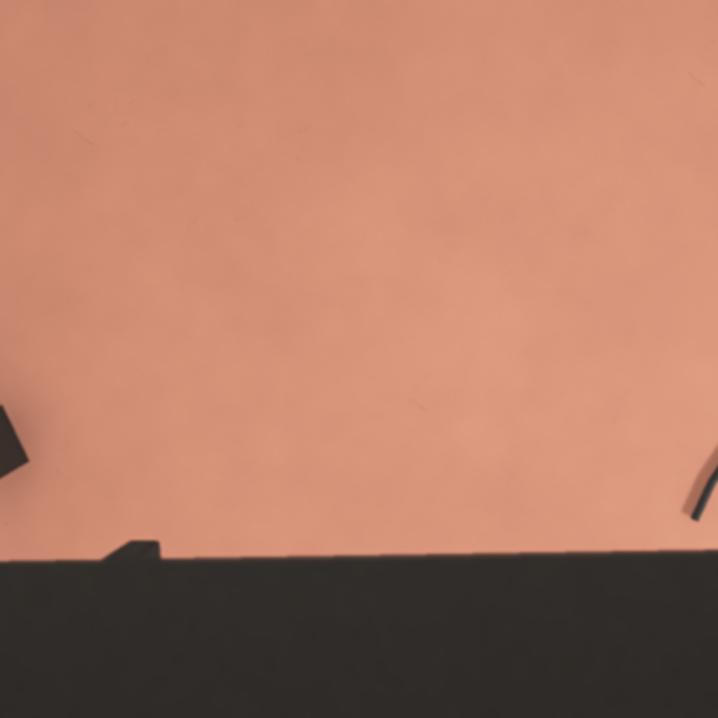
Your fingertips get to the surface at 284,90 if you move the hand 6.2 cm left, 11.1 cm up and 17.2 cm forward.
Lining the jaws up with the surface at 20,313 requires a translation of 17.7 cm left and 2.2 cm up.
Projected onto the approach axis, the distance from the fingertips to the surface at 670,103 comes to 17.3 cm.
Only counting the approach direction, the surface at 20,313 is forward of the fingertip plane by 17.3 cm.
Lining up the fingers on the surface at 670,103 means moving them 9.2 cm right and 10.6 cm up.
